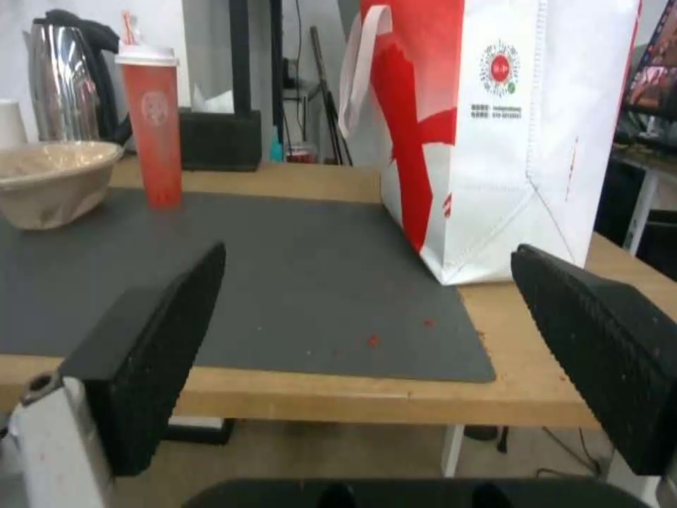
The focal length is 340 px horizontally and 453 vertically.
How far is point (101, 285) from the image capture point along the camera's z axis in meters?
0.38

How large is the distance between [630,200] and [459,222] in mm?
1512

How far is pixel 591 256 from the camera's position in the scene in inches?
20.64

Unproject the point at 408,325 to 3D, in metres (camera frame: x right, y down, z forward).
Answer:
(0.071, 0.057, 0.355)

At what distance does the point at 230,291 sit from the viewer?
386 mm

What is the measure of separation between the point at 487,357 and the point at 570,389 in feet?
0.22

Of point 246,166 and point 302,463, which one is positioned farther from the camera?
point 302,463

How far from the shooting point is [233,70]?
0.95 meters

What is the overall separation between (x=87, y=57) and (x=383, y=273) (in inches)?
29.57

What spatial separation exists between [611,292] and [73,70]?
94.8 cm

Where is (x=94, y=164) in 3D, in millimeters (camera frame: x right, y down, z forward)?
(-355, -96, 490)

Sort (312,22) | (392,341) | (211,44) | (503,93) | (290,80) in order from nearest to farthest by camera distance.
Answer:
(392,341), (503,93), (211,44), (290,80), (312,22)

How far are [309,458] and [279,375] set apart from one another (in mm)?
1027

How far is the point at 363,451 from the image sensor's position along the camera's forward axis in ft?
4.08

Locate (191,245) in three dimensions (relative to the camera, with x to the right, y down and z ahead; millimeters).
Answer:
(-206, -8, 471)

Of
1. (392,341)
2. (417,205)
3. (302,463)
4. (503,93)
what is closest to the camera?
(392,341)

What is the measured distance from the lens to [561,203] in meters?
0.41

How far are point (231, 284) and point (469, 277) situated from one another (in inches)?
11.37

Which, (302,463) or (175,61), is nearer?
(175,61)

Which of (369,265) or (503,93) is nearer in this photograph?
(503,93)

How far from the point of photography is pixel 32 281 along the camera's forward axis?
14.69 inches

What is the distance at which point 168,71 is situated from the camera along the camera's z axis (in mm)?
526

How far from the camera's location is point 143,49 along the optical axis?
0.51 meters
